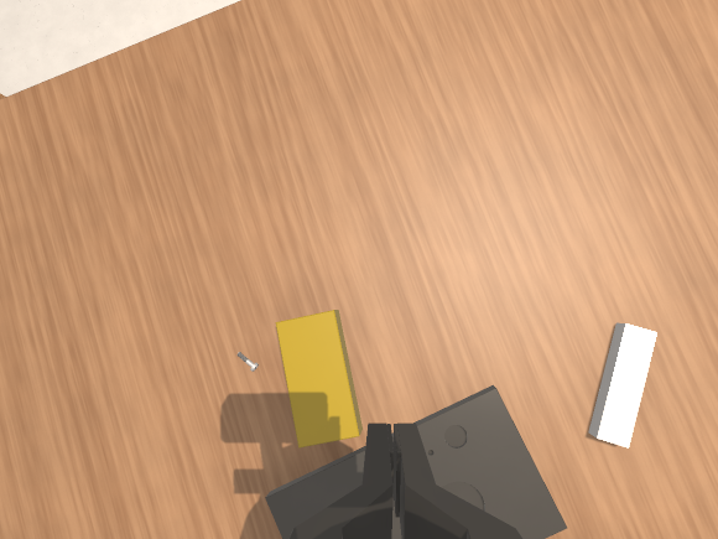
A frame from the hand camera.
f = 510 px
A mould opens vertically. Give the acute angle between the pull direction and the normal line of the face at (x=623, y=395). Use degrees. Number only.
0
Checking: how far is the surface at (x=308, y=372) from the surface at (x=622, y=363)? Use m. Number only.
0.234
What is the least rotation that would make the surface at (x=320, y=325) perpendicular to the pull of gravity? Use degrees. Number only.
0
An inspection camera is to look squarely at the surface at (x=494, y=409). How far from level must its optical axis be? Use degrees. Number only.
90
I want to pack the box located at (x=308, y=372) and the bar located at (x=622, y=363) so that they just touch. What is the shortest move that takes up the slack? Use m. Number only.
0.174
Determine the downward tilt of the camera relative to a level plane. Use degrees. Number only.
82
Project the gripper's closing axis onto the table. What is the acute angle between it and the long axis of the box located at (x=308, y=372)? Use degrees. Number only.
78
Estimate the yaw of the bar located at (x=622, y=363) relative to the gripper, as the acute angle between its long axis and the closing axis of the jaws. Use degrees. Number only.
73
